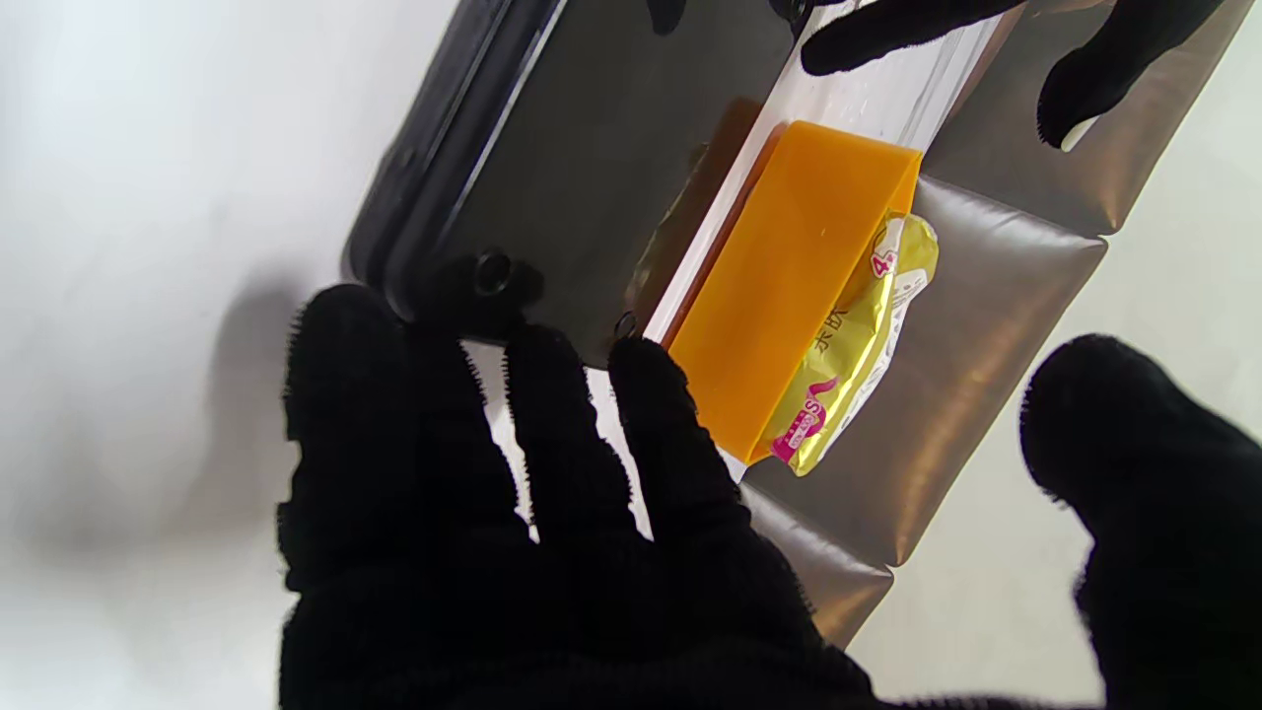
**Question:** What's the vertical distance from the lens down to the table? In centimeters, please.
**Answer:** 11.3

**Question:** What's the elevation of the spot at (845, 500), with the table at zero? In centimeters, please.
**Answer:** 10.1

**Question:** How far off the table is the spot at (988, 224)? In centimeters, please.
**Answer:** 8.6

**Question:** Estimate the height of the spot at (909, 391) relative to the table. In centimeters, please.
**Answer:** 10.1

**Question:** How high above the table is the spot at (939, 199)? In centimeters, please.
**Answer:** 3.2

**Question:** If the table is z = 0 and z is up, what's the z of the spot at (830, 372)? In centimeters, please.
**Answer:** 7.6

